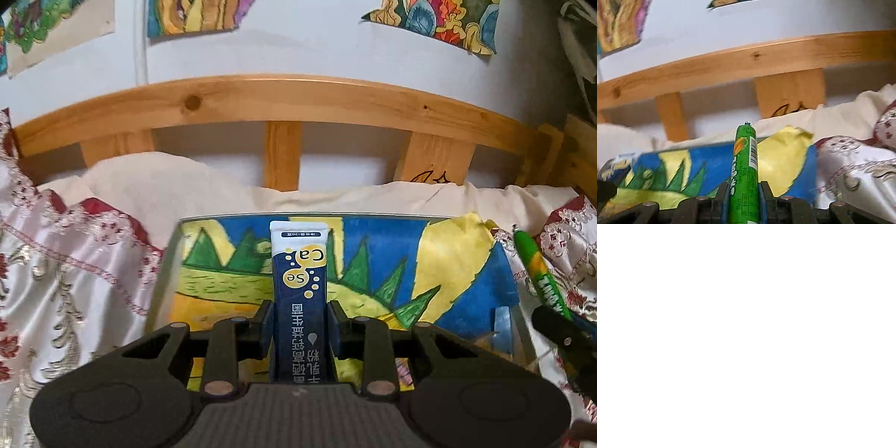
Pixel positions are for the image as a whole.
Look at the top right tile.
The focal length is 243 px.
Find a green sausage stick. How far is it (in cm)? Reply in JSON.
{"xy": [744, 166], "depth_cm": 14.4}
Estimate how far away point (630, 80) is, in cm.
42.2
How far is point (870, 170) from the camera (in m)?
0.22
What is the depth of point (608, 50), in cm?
47.0
